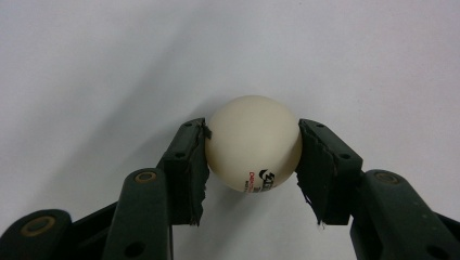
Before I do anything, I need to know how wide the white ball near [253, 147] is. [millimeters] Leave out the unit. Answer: 33
